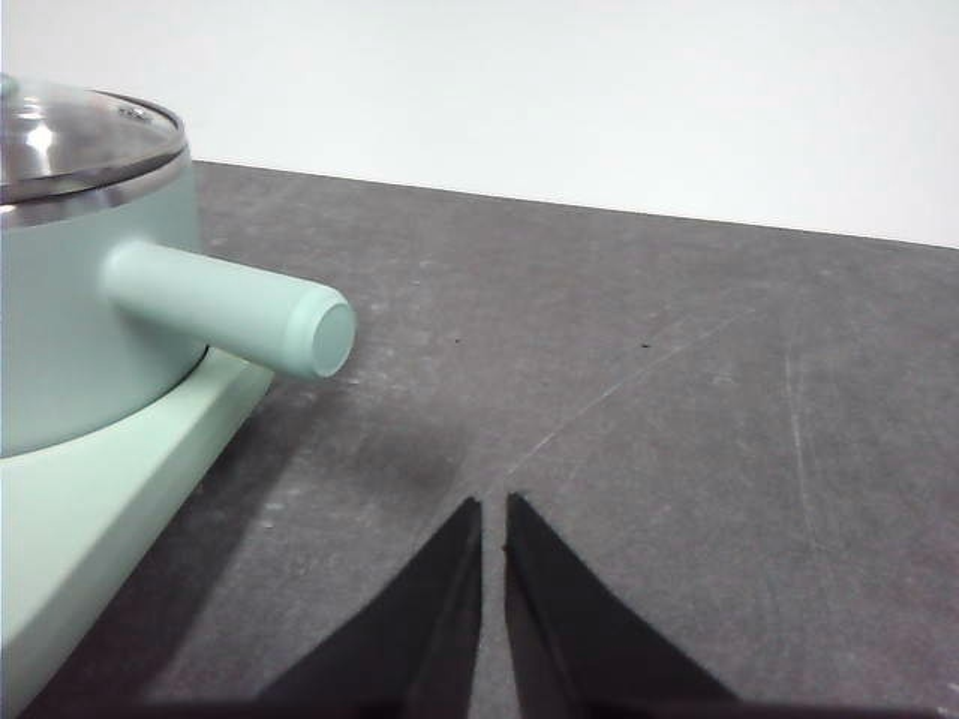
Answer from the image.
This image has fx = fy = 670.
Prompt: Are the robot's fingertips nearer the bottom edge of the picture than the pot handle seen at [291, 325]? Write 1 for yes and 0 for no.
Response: 1

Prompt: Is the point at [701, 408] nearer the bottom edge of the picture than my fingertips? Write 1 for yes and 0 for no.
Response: 0

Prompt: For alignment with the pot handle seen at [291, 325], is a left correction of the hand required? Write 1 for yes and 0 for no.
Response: 1

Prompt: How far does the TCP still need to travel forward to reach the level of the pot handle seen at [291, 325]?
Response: roughly 9.0 cm

